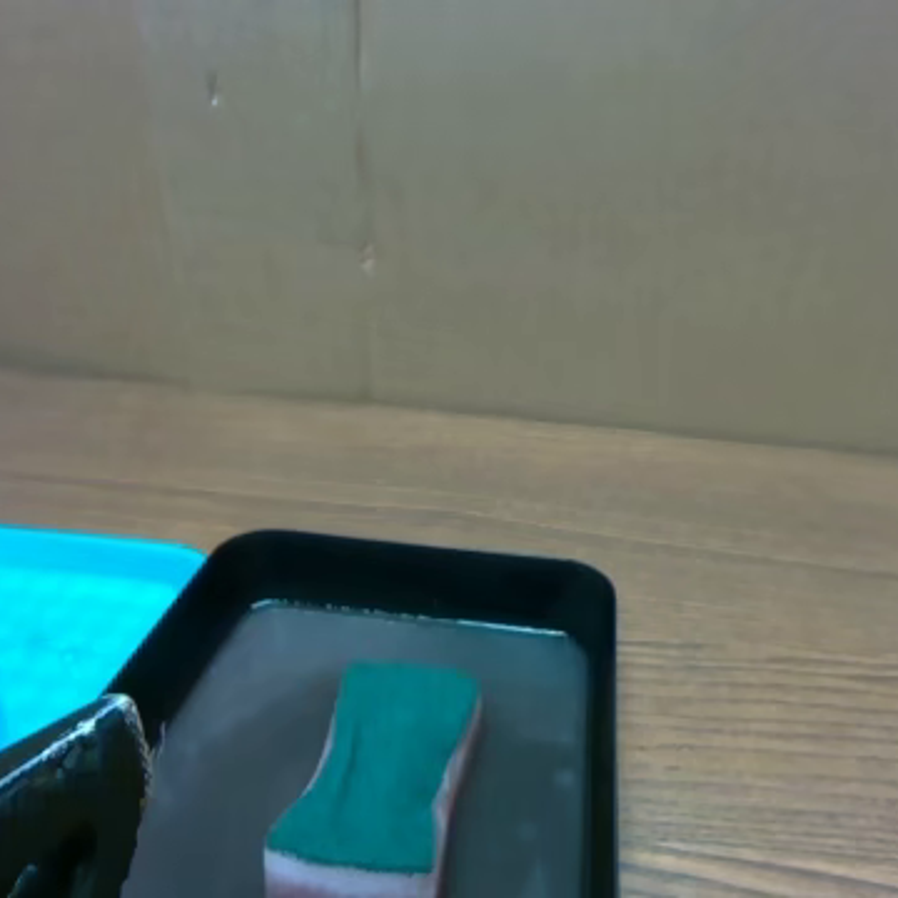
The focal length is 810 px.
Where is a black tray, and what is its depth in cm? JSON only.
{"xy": [340, 574], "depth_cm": 39.3}
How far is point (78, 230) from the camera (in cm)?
60.0
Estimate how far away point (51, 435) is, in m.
0.55
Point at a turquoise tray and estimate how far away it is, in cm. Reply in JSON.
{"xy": [1, 612], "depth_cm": 38.1}
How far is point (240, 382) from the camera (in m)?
0.64
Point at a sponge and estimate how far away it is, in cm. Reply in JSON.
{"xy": [355, 844], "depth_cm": 25.1}
